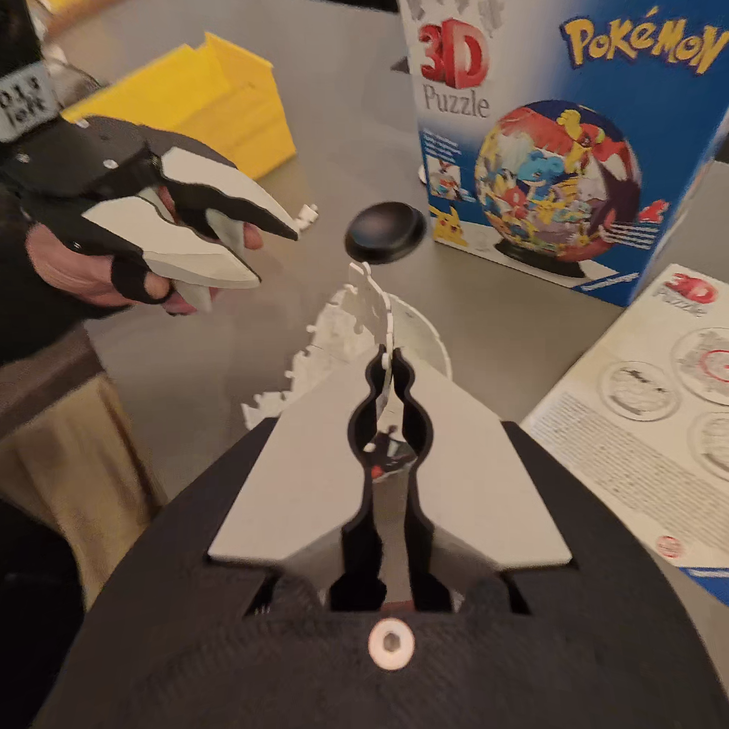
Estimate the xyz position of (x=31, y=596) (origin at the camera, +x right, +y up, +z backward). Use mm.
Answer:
(-229, -162, -268)

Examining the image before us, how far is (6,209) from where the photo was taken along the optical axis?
1.74m

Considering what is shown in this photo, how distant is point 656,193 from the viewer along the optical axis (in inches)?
8.62

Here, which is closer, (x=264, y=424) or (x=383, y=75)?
(x=264, y=424)

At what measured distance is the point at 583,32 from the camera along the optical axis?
19.2cm

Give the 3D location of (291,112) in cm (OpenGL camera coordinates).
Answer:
(-11.2, 39.5, -62.9)

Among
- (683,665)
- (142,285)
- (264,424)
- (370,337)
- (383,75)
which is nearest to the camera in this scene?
(683,665)

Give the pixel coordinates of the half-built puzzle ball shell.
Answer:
(325, 356)

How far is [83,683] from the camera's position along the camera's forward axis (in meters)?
0.05

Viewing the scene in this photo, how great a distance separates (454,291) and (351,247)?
12.8 centimetres

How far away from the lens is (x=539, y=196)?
274 mm

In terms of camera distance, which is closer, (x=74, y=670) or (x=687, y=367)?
(x=74, y=670)

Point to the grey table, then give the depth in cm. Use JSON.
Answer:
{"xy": [500, 316], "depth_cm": 32.1}

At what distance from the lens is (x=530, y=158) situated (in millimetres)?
258

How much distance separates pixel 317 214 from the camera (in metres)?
0.46

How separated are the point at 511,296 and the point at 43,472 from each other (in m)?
0.47

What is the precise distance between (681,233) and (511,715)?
1.337 ft

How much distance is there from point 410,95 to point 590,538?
2.121 feet

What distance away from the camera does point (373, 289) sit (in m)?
0.16
